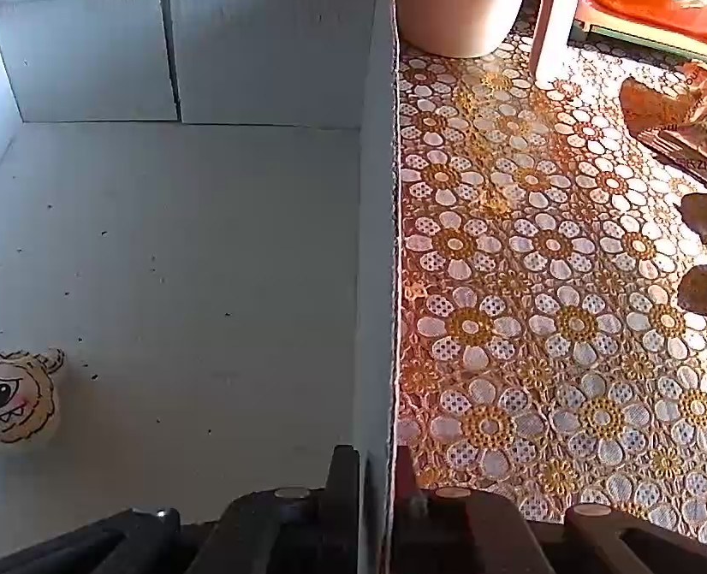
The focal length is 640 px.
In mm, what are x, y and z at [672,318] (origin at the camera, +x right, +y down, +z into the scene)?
(152, 14, 279)

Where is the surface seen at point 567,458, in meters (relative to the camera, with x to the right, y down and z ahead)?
(0.083, 0.067, 0.234)

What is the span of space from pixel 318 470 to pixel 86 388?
0.321ft

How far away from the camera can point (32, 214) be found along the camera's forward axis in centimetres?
29.1

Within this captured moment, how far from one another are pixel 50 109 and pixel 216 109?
0.323 feet

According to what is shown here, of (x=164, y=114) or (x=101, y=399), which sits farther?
(x=164, y=114)

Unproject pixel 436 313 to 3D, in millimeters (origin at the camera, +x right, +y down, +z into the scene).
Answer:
(36, 11, 273)

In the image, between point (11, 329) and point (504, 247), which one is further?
point (504, 247)

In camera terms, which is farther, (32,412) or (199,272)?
(199,272)

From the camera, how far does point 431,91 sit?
14.67 inches

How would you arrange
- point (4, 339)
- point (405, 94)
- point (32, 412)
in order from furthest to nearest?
point (405, 94) > point (4, 339) > point (32, 412)

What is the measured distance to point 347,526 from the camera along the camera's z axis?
0.087 metres

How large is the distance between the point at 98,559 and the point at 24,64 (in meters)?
0.311

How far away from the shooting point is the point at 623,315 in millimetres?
278

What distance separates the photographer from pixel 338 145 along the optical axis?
32.4cm

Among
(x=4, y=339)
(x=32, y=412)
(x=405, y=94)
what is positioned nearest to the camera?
(x=32, y=412)

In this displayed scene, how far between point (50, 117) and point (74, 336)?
0.150 meters

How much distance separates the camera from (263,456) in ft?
0.738

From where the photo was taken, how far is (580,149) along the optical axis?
0.350m

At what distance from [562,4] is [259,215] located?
20.9cm

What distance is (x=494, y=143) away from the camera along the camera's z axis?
0.347m

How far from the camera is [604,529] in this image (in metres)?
0.075

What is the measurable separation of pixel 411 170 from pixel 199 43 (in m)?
0.126
